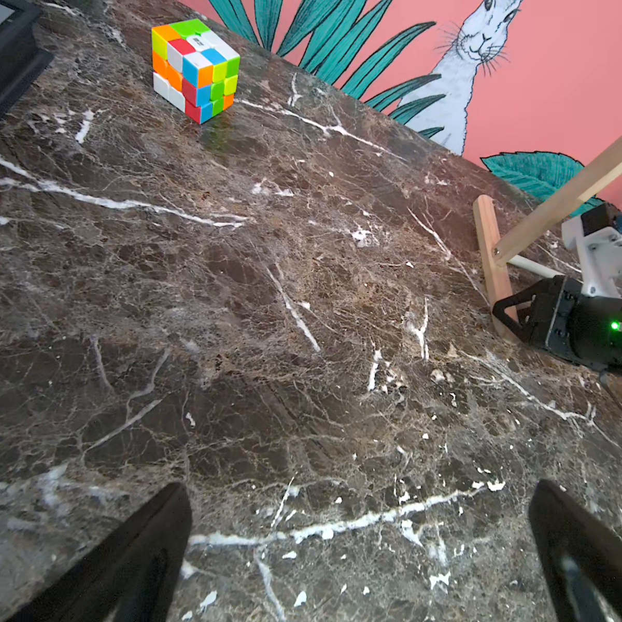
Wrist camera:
gripper move toward the colour cube located at (197, 63) (mm)	143 left, 125 up, 310 forward
